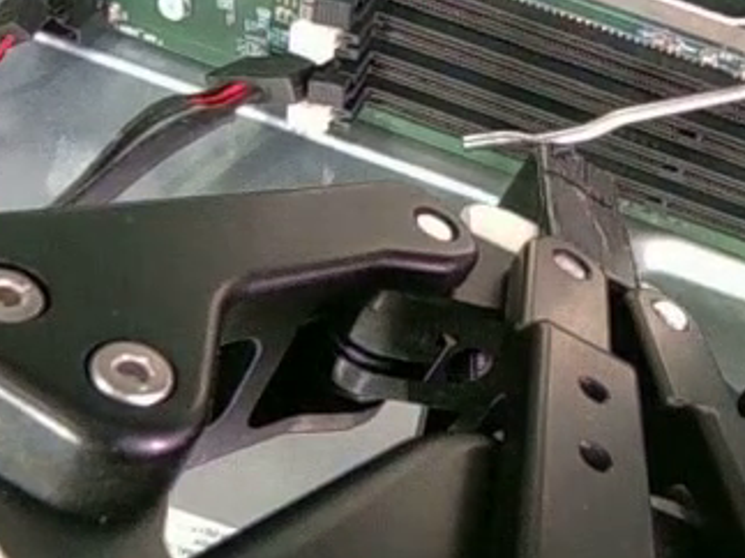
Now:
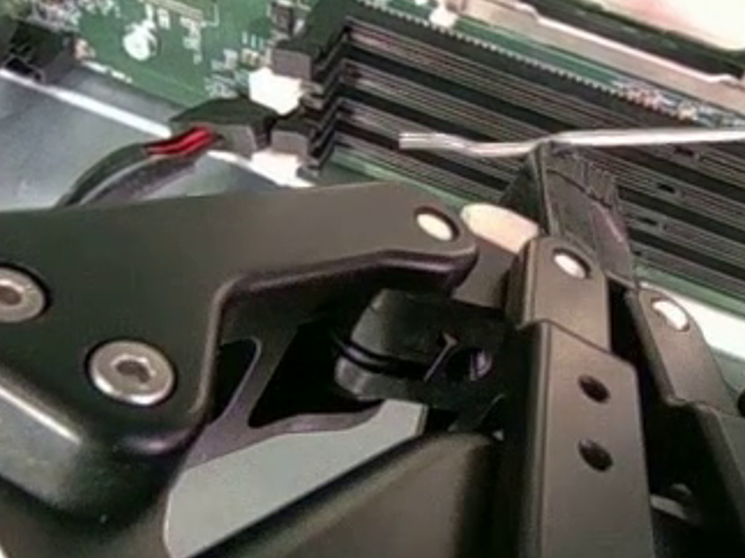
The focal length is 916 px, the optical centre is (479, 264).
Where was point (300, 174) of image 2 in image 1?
[332, 128]
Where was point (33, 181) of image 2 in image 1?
[72, 137]
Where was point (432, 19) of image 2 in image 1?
out of view
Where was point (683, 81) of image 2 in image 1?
[705, 27]
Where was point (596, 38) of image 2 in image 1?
out of view
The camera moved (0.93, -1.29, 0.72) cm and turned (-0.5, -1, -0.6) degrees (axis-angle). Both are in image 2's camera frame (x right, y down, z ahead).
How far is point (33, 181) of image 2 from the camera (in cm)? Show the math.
In image 1: (72, 137)
Lens distortion: small
Corrected for the turn = (72, 137) rotated by (0.5, 1, 0.6) degrees = (92, 126)
Shift in x = 92 - 33 = 59 px
Pixels from centre = 92 - 479 = -387 px
Depth = (focal length * move right - pixels from centre * move ahead) / shift = (916 * 0.93 - (-387) * 0.72) / 59 = (851.88 - (-278.64)) / 59 = 1130.52 / 59 = 19.2 cm
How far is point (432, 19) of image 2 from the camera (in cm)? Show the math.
In image 1: out of view, so can't triangulate
Depth: about 16.6 cm
